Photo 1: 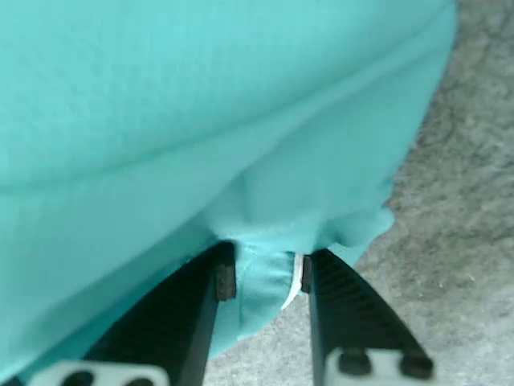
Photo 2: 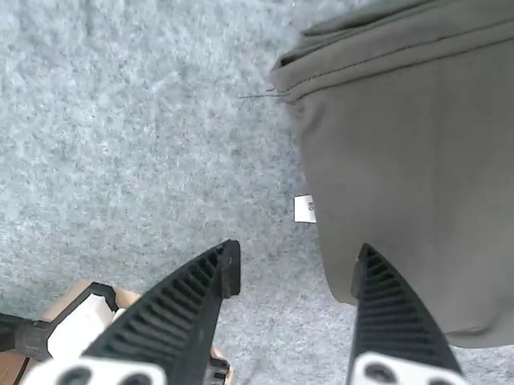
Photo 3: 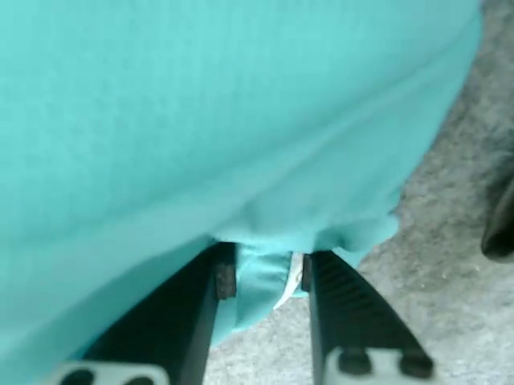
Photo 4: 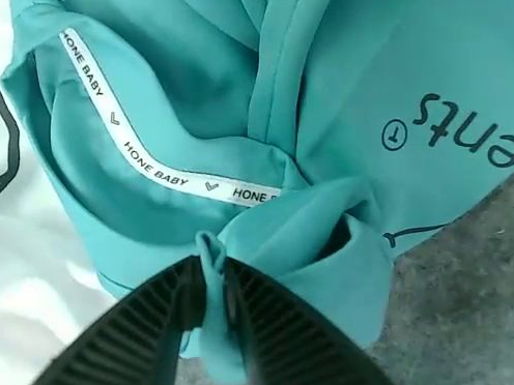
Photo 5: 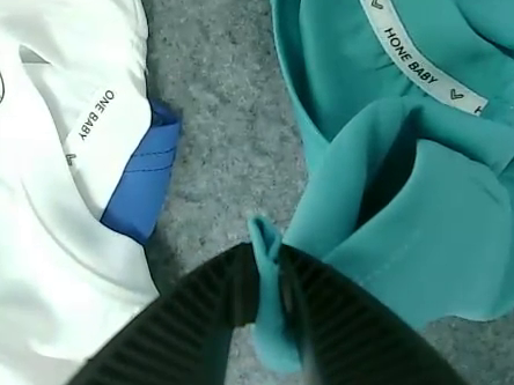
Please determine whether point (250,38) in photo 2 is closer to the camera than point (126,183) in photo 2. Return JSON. {"answer": true}
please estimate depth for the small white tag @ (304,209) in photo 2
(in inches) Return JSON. {"answer_in": 7.7}
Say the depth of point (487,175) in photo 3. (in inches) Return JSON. {"answer_in": 4.5}
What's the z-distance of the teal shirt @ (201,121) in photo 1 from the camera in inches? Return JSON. {"answer_in": 3.6}
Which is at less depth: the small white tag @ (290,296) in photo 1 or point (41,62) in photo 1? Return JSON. {"answer": "point (41,62) in photo 1"}
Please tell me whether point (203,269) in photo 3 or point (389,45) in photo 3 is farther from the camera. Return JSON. {"answer": "point (203,269) in photo 3"}
